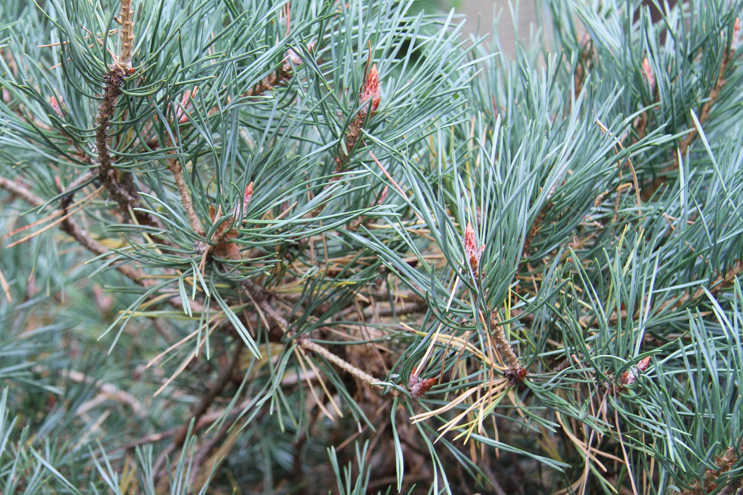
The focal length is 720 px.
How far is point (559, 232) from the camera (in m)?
0.201
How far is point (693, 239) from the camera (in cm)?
20.0
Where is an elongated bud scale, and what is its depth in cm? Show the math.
Position in the image: (371, 90)
Edge pixels: (369, 116), (374, 64)
Span in pixels = √((374 - 369)² + (116 - 64)²) = 52 px
Actual span ≈ 1.4 cm
Depth = focal length × actual span / span in pixels = 720 × 1.4 / 52 = 19.4 cm
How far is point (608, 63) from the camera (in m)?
0.244
